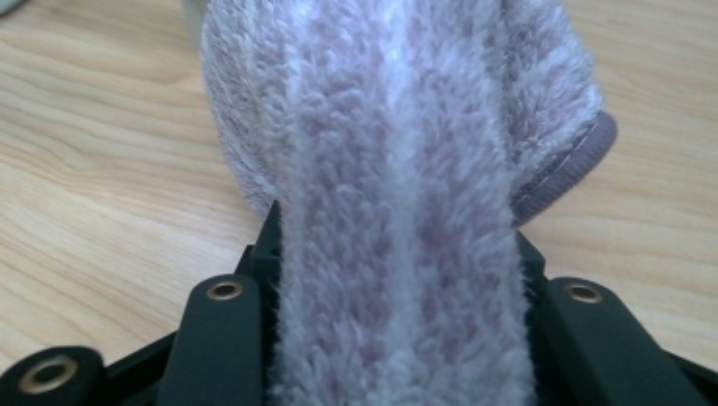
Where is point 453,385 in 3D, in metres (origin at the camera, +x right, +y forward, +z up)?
(0.014, 0.061, -0.026)

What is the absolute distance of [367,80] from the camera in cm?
7.2

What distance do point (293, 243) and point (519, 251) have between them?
0.04 meters

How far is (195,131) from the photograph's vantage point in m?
0.19

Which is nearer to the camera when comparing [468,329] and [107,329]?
[468,329]

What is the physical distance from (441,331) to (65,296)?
0.427 ft

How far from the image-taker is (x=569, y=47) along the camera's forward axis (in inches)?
3.58

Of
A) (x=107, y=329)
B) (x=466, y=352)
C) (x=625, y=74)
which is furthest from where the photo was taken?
(x=625, y=74)

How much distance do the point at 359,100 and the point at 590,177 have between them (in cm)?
15.4

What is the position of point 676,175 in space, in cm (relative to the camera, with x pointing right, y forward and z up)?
(14.2, 19.3, 1.2)

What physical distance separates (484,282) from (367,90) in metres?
0.04

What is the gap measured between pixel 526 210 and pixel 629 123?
0.517 ft

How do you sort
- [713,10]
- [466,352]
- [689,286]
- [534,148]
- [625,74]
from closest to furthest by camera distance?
[466,352], [534,148], [689,286], [625,74], [713,10]

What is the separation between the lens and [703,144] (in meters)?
0.21

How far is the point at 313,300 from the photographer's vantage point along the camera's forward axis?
6.5cm

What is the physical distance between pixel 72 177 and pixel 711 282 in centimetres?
24.7

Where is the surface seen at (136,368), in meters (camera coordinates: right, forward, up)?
(-0.035, 0.065, -0.026)

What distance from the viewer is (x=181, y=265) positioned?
14.4 cm

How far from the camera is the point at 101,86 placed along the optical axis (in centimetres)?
20.0

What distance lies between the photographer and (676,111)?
0.22 m

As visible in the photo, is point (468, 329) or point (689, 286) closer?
point (468, 329)

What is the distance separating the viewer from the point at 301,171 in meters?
0.07
